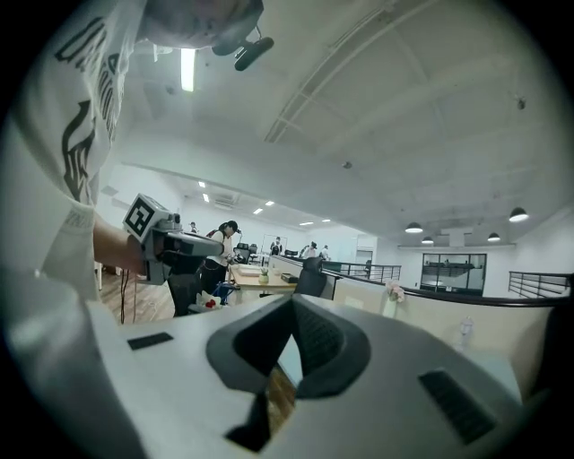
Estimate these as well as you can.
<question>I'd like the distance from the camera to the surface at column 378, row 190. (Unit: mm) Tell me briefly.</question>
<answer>The surface at column 378, row 190 is at a depth of 3659mm.</answer>
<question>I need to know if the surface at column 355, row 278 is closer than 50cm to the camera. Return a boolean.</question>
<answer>False</answer>
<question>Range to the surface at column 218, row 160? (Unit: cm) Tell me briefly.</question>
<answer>The distance between the lens and the surface at column 218, row 160 is 214.1cm.</answer>
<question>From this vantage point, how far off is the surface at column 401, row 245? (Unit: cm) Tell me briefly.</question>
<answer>Along the camera's viewing axis, the surface at column 401, row 245 is 589.1cm out.</answer>
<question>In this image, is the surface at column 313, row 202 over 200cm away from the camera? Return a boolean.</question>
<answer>True</answer>
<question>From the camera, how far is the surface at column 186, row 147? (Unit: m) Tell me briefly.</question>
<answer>The camera sees the surface at column 186, row 147 at a depth of 1.840m.</answer>
